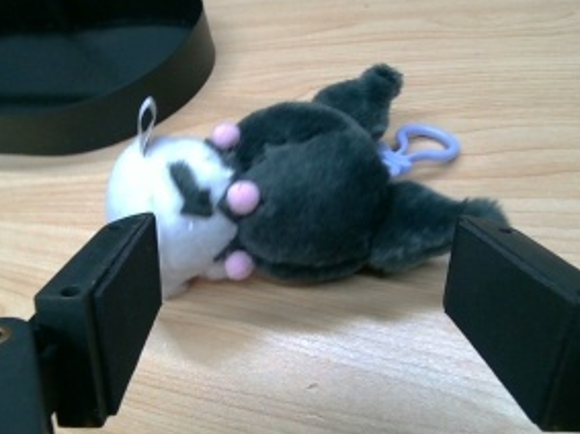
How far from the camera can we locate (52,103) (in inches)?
11.07

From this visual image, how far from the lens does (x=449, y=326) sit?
14.8 centimetres

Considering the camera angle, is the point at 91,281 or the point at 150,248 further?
the point at 150,248

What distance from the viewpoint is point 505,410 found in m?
0.130

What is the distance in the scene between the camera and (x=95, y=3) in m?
0.335

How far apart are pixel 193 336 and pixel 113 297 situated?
91 mm

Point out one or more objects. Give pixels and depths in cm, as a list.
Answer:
- lilac clip (415, 148): 20.6 cm
- plush (294, 199): 14.0 cm

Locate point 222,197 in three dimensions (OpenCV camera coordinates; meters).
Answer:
(-0.022, -0.006, 0.143)

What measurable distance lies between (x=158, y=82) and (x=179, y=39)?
87mm

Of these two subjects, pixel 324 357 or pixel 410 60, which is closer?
pixel 324 357

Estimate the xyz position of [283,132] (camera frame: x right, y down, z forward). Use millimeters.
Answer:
(-2, -28, 147)

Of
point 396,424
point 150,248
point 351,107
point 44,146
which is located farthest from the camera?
point 44,146

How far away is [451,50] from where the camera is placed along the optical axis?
0.251 m

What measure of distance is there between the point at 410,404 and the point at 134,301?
93mm

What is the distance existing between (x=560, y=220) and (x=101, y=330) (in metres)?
0.165

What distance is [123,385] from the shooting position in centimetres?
7.6

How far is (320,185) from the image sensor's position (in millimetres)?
140

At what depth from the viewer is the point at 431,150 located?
202 millimetres
